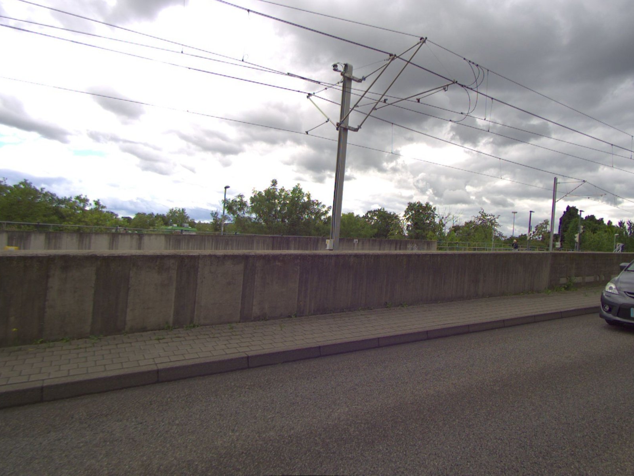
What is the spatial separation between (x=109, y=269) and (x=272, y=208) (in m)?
23.7

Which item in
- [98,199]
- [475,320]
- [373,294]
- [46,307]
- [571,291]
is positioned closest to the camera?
[46,307]

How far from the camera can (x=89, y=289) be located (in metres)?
4.87

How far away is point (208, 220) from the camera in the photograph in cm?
2542

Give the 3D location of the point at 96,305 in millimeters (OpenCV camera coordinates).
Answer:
(-2801, 819, 4893)

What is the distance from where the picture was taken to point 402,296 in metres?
7.90

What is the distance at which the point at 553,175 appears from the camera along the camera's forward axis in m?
37.4

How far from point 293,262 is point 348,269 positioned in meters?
1.14

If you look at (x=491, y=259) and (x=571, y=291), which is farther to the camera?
(x=571, y=291)

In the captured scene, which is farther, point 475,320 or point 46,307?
point 475,320

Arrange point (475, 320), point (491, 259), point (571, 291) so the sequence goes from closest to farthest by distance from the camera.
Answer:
point (475, 320) < point (491, 259) < point (571, 291)

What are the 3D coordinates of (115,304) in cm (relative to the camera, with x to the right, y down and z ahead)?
(-260, 83, 499)

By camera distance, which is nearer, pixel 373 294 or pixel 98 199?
pixel 373 294

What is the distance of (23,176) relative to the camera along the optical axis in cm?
3228

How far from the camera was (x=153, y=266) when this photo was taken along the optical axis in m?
5.24

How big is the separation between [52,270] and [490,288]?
891 centimetres

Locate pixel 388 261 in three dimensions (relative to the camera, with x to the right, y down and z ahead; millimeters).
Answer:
(1385, 430, 7619)

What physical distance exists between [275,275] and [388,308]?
7.56 ft

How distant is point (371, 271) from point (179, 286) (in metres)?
3.53

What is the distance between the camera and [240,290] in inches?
235

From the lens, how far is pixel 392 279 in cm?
772

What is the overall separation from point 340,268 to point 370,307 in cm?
94

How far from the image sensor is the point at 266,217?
27.9 m
